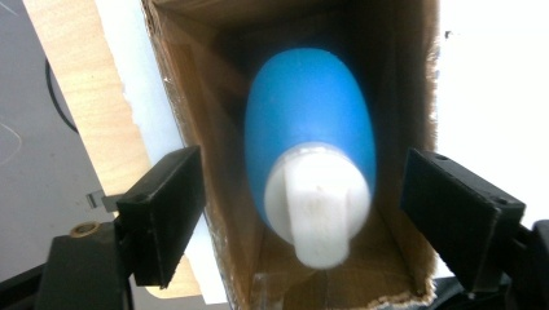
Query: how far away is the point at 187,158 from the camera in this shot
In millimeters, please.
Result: Estimated at 87 millimeters.
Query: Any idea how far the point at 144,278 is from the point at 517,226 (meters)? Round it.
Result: It comes to 0.09 meters.
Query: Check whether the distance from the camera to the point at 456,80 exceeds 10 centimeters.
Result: Yes
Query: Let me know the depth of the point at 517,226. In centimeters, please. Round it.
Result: Roughly 6 centimeters.
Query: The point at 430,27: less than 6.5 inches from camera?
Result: Yes
